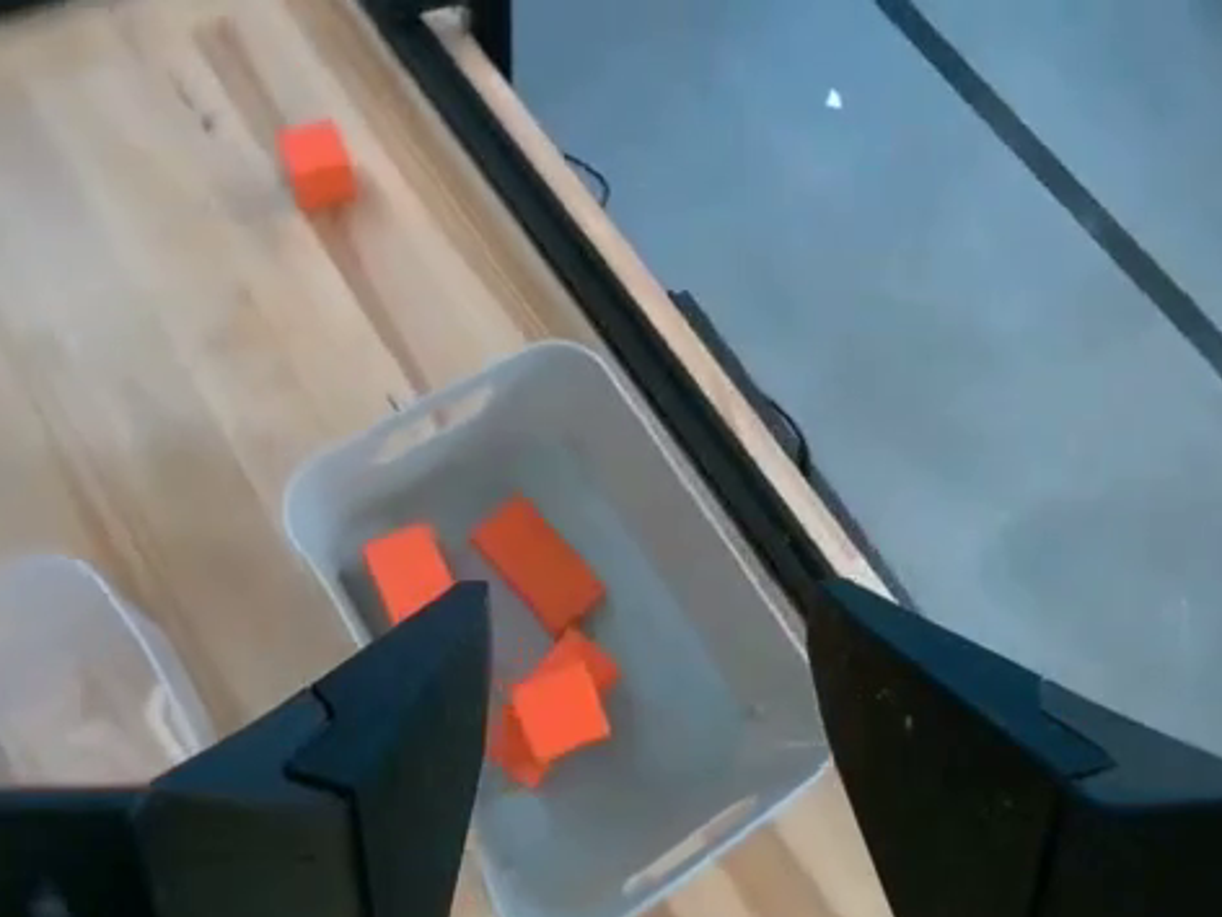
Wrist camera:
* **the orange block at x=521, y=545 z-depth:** 0.376 meters.
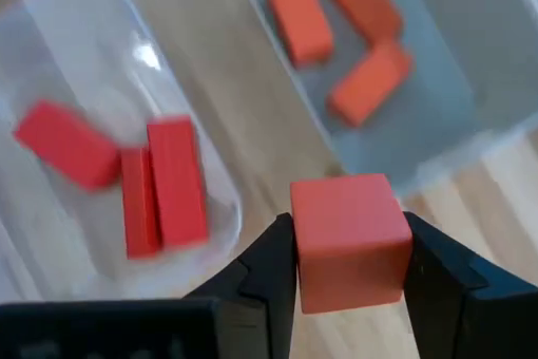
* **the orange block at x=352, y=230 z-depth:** 0.089 meters.
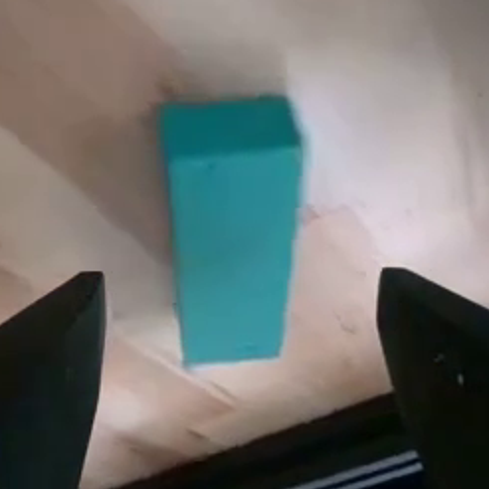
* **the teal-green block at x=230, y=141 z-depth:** 0.109 meters.
